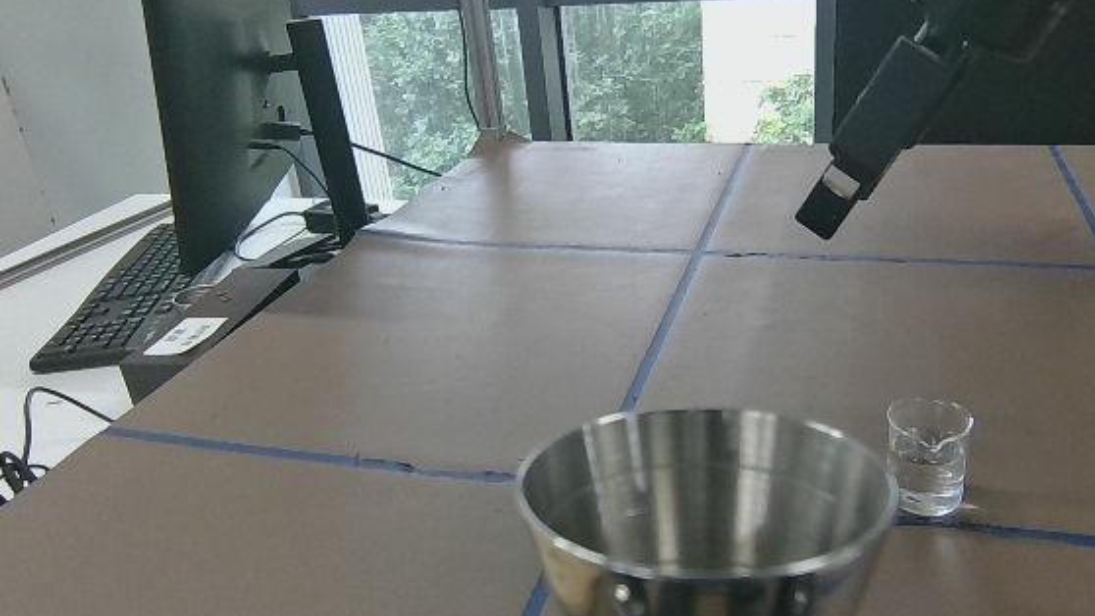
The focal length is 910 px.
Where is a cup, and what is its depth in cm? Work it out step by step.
Pixel: (931, 428)
Edge pixels: (930, 401), (930, 514)
Span in the image = 514 - 401 = 113 px
True span ~ 7.1 cm
Distance = focal length * true span / span in the image = 910 * 7.1 / 113 = 57.2 cm
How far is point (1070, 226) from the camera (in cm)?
95.5
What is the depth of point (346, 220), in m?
1.15
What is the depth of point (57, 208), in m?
2.10
